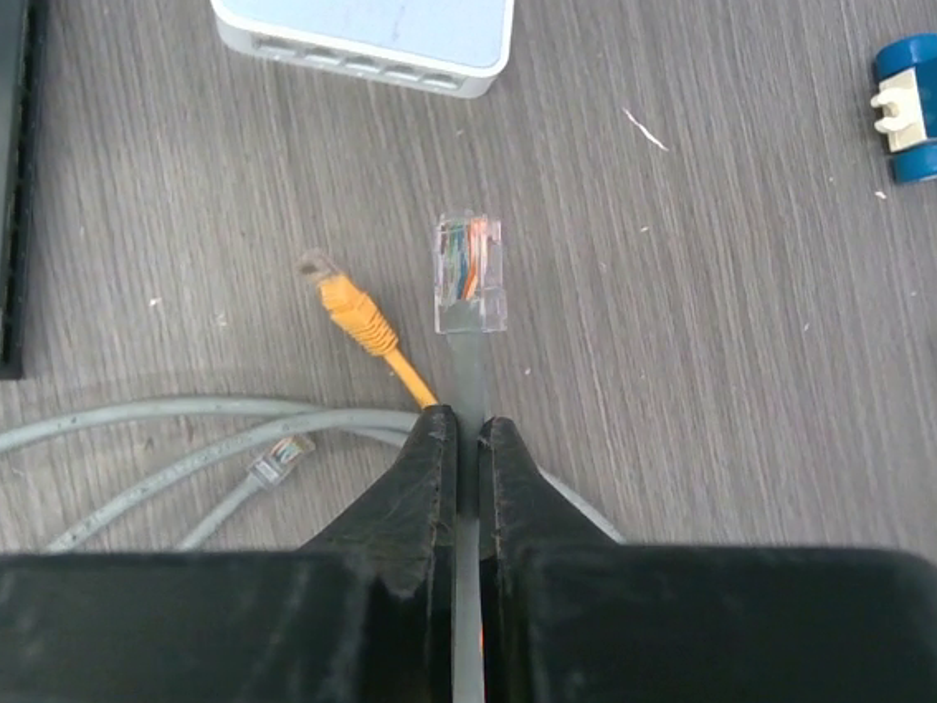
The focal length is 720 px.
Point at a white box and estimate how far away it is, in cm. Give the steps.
Location: (384, 10)
Edges: (217, 19), (511, 19)
Apparent size = 511 - 217 = 294 px
Real size ≈ 10.2 cm
Distance from the camera = focal length * real size / apparent size = 720 * 10.2 / 294 = 25.0 cm
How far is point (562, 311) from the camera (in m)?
0.285
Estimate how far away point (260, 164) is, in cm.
25.6
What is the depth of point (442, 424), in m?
0.129
